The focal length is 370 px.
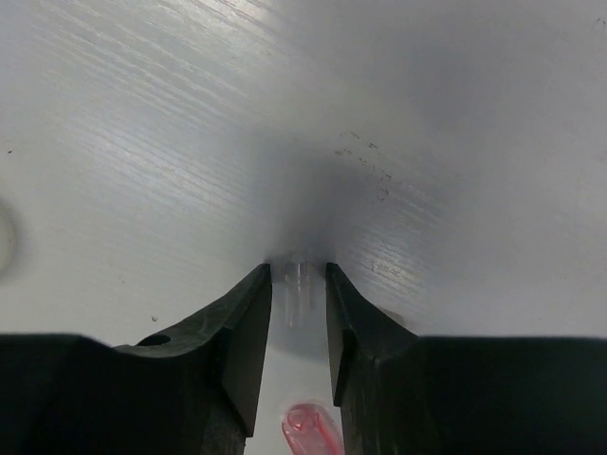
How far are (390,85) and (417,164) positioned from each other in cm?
2.9

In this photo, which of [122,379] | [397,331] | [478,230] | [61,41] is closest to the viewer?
[122,379]

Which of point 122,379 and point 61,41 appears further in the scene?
point 61,41

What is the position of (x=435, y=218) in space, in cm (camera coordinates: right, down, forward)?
(4.6, -0.2, 13.9)

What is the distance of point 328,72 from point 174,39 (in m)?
0.047

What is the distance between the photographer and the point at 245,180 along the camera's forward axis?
0.132 m

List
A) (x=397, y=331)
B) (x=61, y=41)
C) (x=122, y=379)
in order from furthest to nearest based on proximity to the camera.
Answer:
(x=61, y=41), (x=397, y=331), (x=122, y=379)

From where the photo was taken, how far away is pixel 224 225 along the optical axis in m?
0.141

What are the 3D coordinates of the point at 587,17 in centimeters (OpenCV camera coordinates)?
(8.0, -6.0, 10.7)

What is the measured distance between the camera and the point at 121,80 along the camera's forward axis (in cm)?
11.5

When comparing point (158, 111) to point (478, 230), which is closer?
point (158, 111)

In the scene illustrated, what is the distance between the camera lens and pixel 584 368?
32mm

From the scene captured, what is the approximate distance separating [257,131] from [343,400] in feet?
0.296

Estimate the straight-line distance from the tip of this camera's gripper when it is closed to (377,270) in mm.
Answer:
33

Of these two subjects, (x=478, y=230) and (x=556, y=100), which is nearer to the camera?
(x=556, y=100)

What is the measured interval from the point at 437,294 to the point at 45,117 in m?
0.159

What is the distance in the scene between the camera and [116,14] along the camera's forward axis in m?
0.106

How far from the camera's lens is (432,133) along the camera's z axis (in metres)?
0.123

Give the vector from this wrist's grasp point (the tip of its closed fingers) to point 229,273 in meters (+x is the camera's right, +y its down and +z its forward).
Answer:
(-0.027, 0.001, 0.003)

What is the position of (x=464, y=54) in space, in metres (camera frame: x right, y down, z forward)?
(0.046, -0.051, 0.112)

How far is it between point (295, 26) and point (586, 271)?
14.7cm

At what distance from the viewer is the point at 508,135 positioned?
4.86 inches

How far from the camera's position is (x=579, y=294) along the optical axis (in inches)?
6.18

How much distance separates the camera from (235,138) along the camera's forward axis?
0.124 metres

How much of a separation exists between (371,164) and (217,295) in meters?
0.084

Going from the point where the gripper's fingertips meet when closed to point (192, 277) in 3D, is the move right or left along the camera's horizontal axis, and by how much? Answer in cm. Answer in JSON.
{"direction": "left", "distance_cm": 4.3}

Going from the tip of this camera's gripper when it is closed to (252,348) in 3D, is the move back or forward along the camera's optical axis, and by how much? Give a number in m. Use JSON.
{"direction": "back", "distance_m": 0.045}
